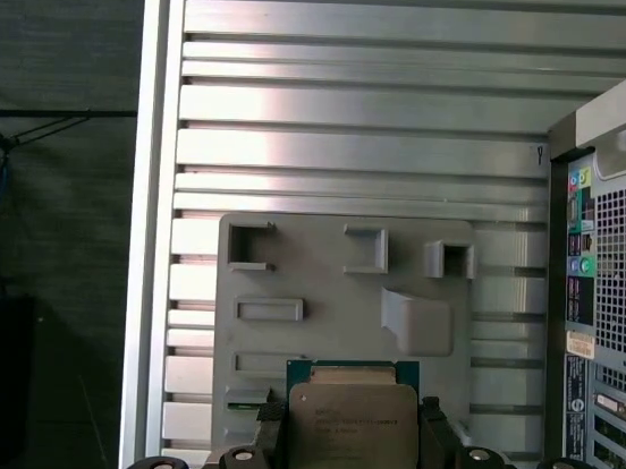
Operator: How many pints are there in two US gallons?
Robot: 16 pints
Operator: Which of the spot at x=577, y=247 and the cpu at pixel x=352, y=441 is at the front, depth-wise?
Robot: the cpu at pixel x=352, y=441
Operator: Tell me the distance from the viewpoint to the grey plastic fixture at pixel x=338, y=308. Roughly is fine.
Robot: 381 mm
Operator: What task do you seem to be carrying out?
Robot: Handling a computer processor
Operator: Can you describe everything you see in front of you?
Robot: A gripper at the bottom of the view is holding a computer processor with a metal lid and a green edge. Behind it, a grey plastic fixture with several raised holders and slots rests on a ridged silver metal surface. On the right is part of a computer case with coloured ports and a mesh panel, and the left side shows a dark floor.
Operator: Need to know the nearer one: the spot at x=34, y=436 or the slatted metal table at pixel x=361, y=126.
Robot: the slatted metal table at pixel x=361, y=126
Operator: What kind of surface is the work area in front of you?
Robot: A ridged silver metal table
